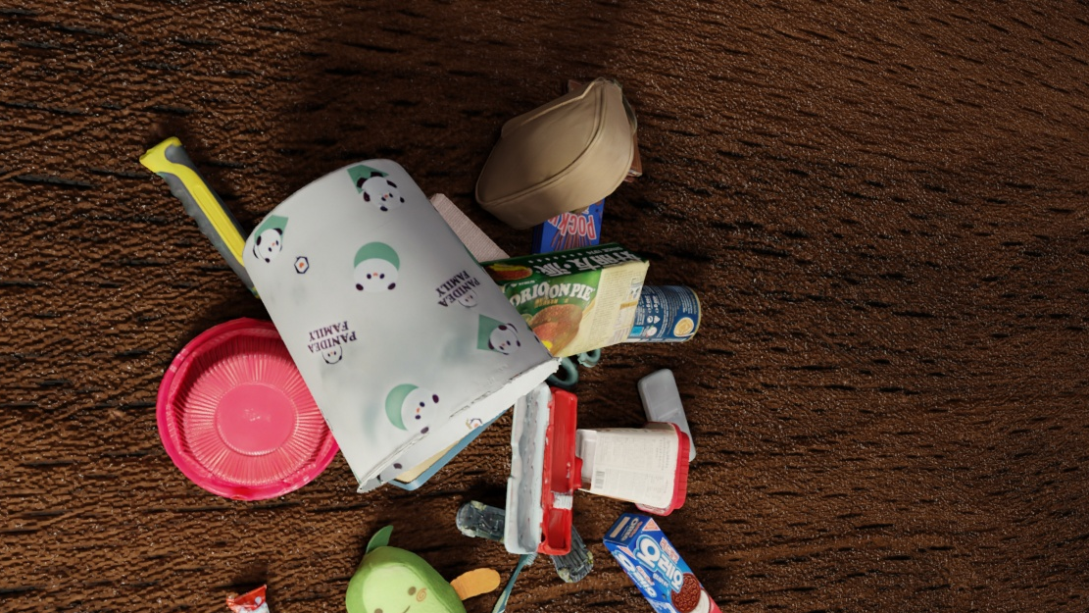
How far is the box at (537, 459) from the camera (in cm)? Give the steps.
Opposite edges: (546, 383), (535, 552)
Actual span ≈ 20.0 cm
Span in pixels = √((546 - 535)² + (552 - 383)²) = 169 px
Focal length ≈ 900 px
Distance from the camera = focal length × actual span / span in pixels = 900 × 20.0 / 169 = 106.5 cm
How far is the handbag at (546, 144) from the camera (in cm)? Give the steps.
Opposite edges: (475, 197), (636, 122)
Actual span ≈ 20.6 cm
Span in pixels = √((636 - 475)² + (197 - 122)²) = 178 px
Distance from the camera = focal length × actual span / span in pixels = 900 × 20.6 / 178 = 104.2 cm
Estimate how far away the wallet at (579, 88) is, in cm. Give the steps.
Opposite edges: (575, 80), (639, 177)
Actual span ≈ 14.9 cm
Span in pixels = √((639 - 575)² + (177 - 80)²) = 116 px
Distance from the camera = focal length × actual span / span in pixels = 900 × 14.9 / 116 = 115.6 cm
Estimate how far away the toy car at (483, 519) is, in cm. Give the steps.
Opposite edges: (456, 516), (505, 524)
Actual span ≈ 6.0 cm
Span in pixels = √((505 - 456)² + (524 - 516)²) = 50 px
Distance from the camera = focal length × actual span / span in pixels = 900 × 6.0 / 50 = 108.0 cm
